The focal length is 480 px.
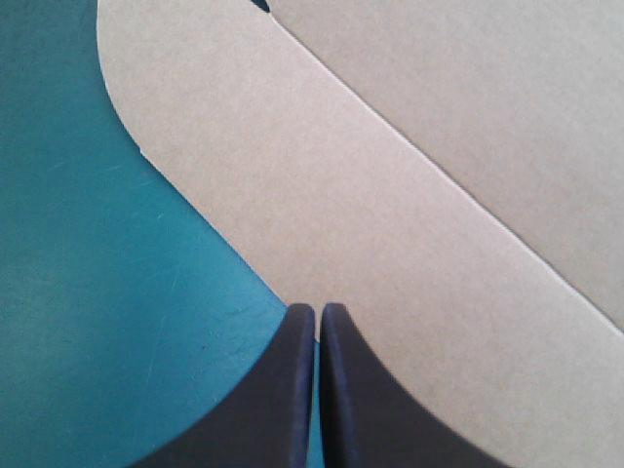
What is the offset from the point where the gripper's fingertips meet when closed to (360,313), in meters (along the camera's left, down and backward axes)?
(-0.023, 0.018, -0.113)

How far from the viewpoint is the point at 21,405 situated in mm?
240

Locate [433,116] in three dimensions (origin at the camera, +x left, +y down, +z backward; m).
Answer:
(-0.064, -0.049, -0.252)

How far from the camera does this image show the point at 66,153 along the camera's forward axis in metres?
0.27

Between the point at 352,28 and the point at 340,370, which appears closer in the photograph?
the point at 340,370

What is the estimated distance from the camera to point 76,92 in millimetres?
273

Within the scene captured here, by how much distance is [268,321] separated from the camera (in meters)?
0.24

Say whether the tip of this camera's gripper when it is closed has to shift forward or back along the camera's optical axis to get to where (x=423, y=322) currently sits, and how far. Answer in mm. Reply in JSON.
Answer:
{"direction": "forward", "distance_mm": 110}

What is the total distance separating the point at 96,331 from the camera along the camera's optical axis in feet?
0.80

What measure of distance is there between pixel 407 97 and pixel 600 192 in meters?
0.10

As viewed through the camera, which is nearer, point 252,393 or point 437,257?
point 252,393

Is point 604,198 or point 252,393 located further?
point 604,198

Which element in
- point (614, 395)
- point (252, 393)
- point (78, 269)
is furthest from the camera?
point (78, 269)

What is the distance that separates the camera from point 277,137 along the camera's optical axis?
0.26 metres

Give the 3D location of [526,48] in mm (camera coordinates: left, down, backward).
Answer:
(-113, -85, -254)

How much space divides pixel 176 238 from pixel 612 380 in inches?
8.59

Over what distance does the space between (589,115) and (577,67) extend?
0.03m

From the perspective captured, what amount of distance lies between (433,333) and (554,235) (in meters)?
0.08

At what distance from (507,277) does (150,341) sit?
0.18 meters

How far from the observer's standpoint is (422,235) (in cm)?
24.1

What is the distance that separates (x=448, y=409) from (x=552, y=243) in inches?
3.69

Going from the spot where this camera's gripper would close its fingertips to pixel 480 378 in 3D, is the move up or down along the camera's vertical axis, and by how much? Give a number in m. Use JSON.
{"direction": "down", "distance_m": 0.046}

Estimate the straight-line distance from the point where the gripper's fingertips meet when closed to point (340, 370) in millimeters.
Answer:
35

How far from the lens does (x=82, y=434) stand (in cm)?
23.5

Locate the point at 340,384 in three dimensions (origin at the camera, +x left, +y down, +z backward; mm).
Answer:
(-5, 30, -82)

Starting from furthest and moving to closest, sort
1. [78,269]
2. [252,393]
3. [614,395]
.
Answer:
[78,269] → [614,395] → [252,393]

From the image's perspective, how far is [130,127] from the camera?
0.873 ft
